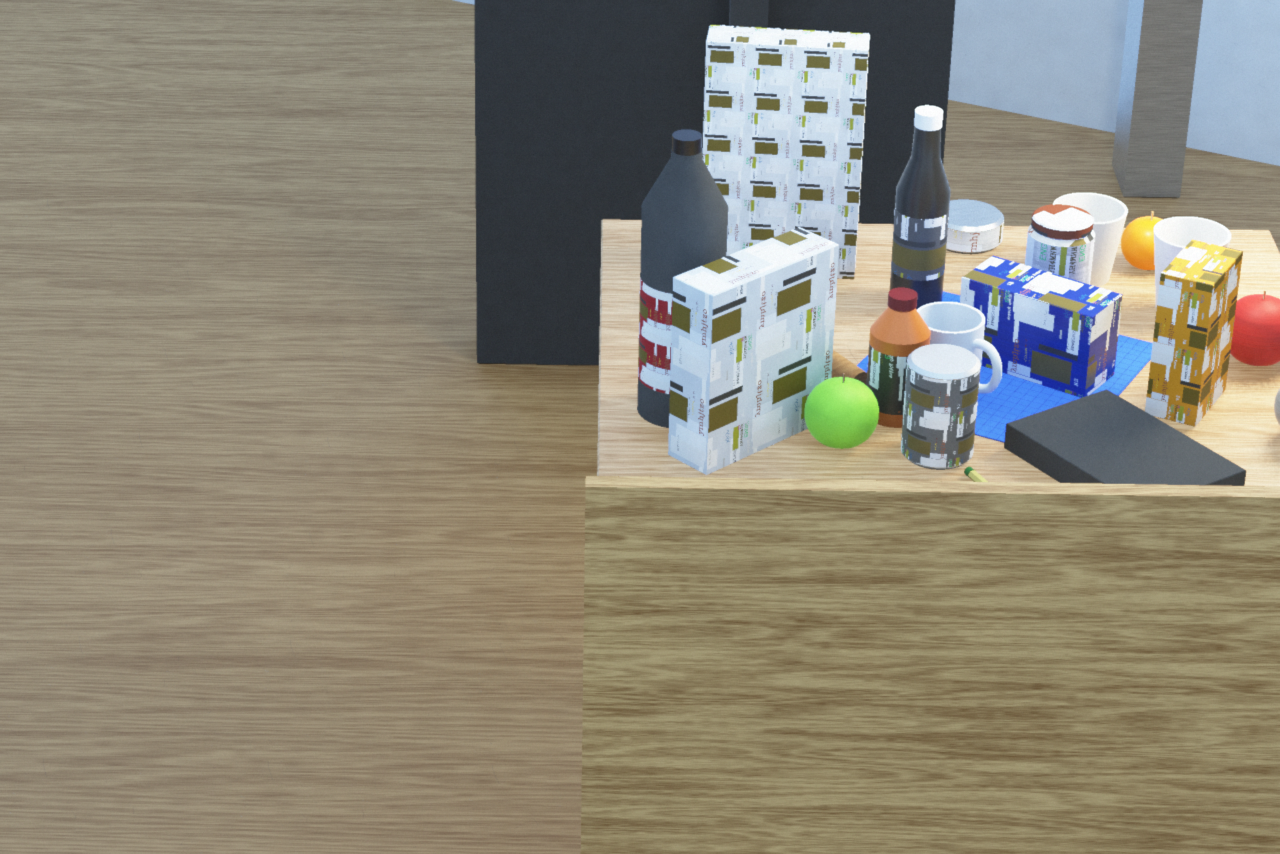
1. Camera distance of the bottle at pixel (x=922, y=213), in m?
Maybe 3.29 meters.
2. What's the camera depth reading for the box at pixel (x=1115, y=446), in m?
Its depth is about 3.03 meters.
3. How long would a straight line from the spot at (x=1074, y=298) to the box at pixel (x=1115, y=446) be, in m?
Just about 0.21 meters.
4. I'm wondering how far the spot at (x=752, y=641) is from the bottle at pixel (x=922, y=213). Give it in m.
Looks like 0.71 meters.
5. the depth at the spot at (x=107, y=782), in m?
It's roughly 3.88 meters from the lens.
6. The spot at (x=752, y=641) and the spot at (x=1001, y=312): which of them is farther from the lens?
The more distant is the spot at (x=1001, y=312).
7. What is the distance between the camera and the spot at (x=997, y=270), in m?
Looks like 3.22 meters.
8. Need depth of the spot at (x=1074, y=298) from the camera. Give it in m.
3.16 meters, roughly.
